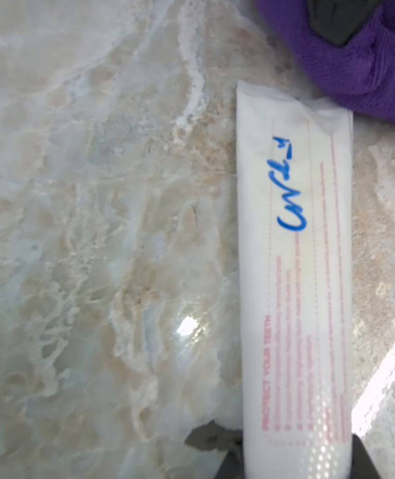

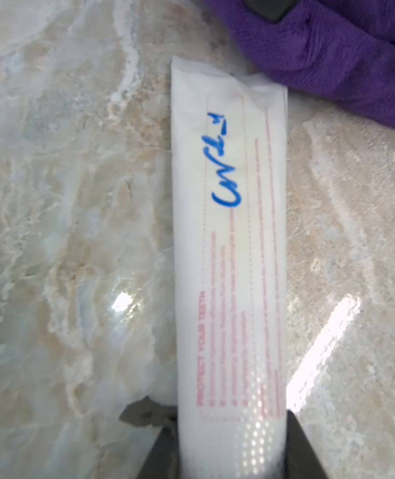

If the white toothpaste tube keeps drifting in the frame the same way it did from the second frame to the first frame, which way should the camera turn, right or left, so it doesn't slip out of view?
right

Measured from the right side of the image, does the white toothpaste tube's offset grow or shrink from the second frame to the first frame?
shrink

